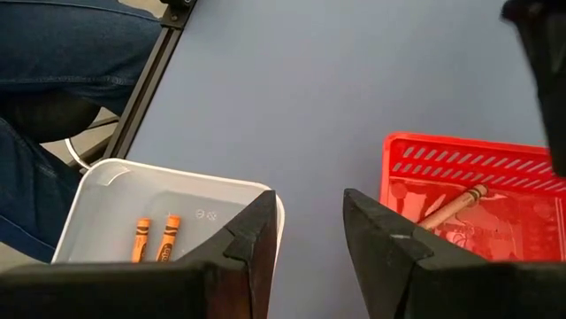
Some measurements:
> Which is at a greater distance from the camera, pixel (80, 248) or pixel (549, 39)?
Pixel (80, 248).
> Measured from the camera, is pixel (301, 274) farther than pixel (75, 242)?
Yep.
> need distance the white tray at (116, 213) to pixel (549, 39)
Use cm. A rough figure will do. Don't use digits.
Twenty-five centimetres.
